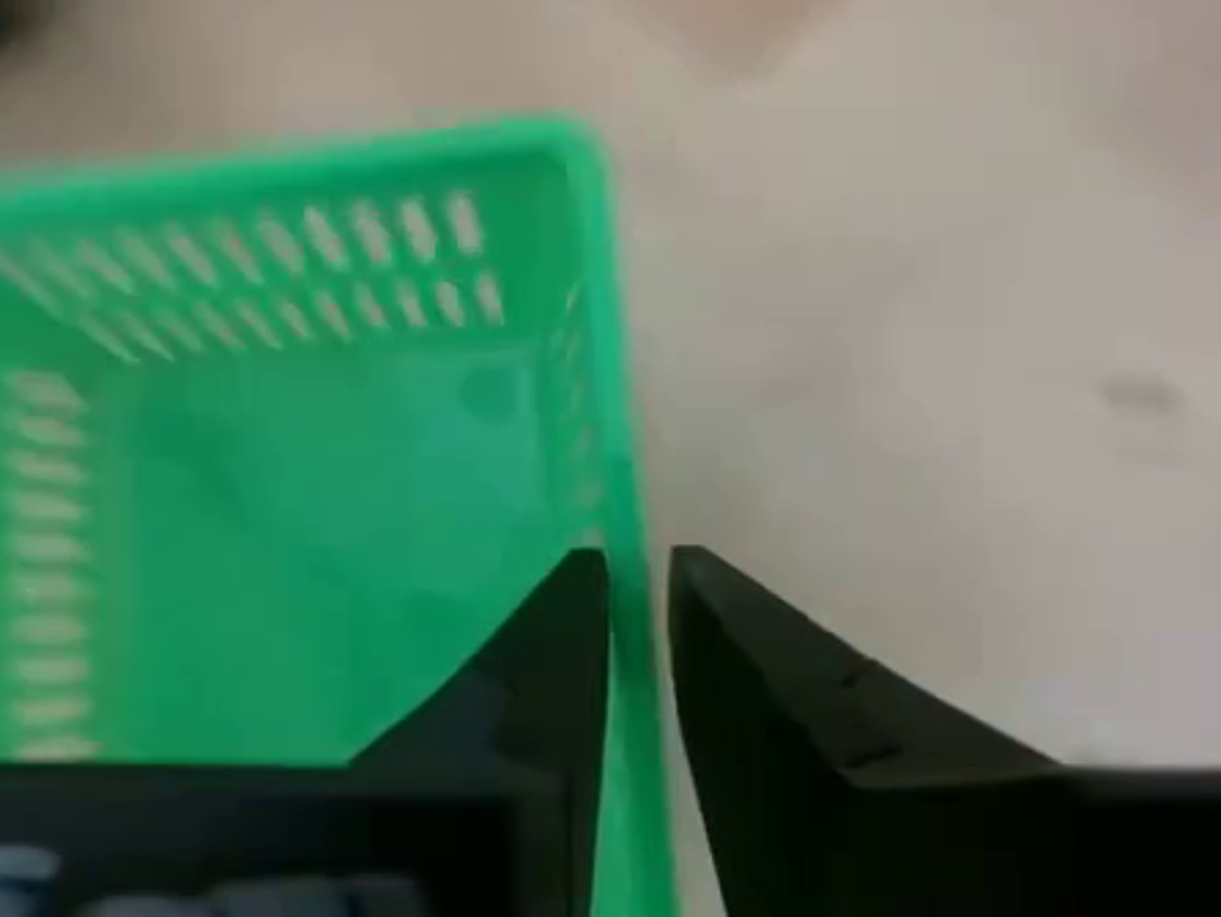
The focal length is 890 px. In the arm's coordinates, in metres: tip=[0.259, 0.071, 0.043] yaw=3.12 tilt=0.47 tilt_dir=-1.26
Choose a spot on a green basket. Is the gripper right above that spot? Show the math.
Green basket: at (193, 453)
Going straight down, the gripper lands at: (658, 556)
Error right in the image ≈ -0.091 m
Error up in the image ≈ 0.019 m
Image right, in the arm's axes = (cos(yaw), sin(yaw)) = (cos(3.12), sin(3.12)) = (-1.000, 0.022)
Image up, in the arm's axes = (-sin(yaw), cos(yaw)) = (-0.022, -1.000)
Move = error right * image right + error up * image up = -0.091 * (-1.000, 0.022) + 0.019 * (-0.022, -1.000) = (0.091, -0.021) m
Goal = tip + move = (0.259, 0.071) + (0.091, -0.021) = (0.350, 0.050) m
Length of the move = sqrt(0.091^2 + (-0.021)^2) = 0.093 m
Lined up (within 0.02 m)? 0.093 >= 0.02, so no
